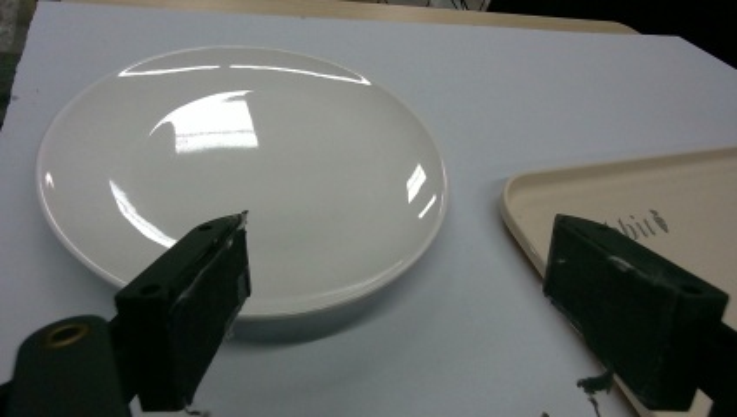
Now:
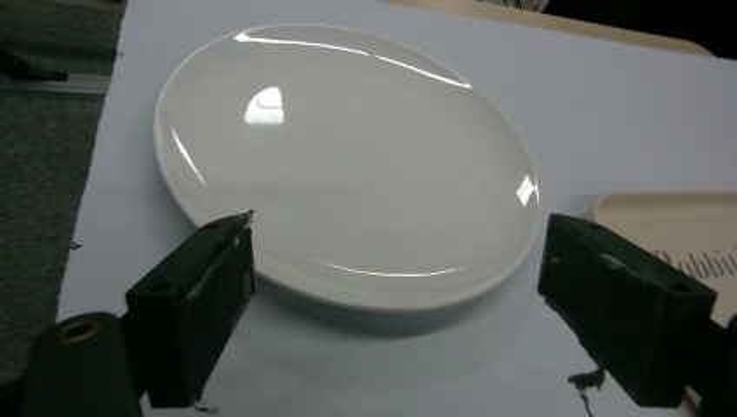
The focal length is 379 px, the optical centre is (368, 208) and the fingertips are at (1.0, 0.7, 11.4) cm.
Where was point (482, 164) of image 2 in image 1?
[392, 159]
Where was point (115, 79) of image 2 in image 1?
[7, 123]
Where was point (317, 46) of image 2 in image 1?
[217, 67]
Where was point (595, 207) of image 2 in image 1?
[505, 189]
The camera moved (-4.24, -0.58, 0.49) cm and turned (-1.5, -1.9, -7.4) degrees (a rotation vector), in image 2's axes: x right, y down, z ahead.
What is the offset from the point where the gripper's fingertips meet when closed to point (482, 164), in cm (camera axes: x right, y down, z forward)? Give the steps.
Match in image 1: (392, 159)
Lens distortion: small
With the camera's turn undone = (392, 159) rotated by (1.5, 1.9, 7.4) degrees = (412, 153)
Disparity in x = 412 - 482 = -70 px
Pixels from centre = 412 - 368 = 44 px
Depth = (focal length · move right - pixels from centre · move ahead) / disparity = (379 · (-4.24) - 44 · 0.49) / (-70) = (-1606.96 - 21.56) / (-70) = -1628.52 / (-70) = 23.3 cm
Right of the camera = (x - centre x) · depth / focal length = (482 - 368) · 23.3 / 379 = 7.0 cm
Down from the camera = (y - centre y) · depth / focal length = (164 - 208) · 23.3 / 379 = -2.7 cm
Offset = (right, down, depth) - fingertips = (7.0, -2.7, 23.3) - (1.0, 0.7, 11.4) = (6.0, -3.4, 11.9) cm
Between the fingers? no
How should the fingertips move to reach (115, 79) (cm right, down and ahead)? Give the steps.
Match in image 1: (7, 123)
Lens distortion: small
With the camera's turn undone = (7, 123) rotated by (1.5, 1.9, 7.4) degrees = (42, 71)
Disparity in x = 42 - 115 = -73 px
Pixels from centre = 42 - 368 = -326 px
Depth = (focal length · move right - pixels from centre · move ahead) / disparity = (379 · (-4.24) - (-326) · 0.49) / (-73) = (-1606.96 - (-159.74)) / (-73) = -1447.22 / (-73) = 19.8 cm
Right of the camera ≈ -13.4 cm
Down from the camera ≈ -6.9 cm
Offset = (right, down, depth) - fingertips = (-13.4, -6.9, 19.8) - (1.0, 0.7, 11.4) = (-14.4, -7.6, 8.4) cm
Between the fingers? no
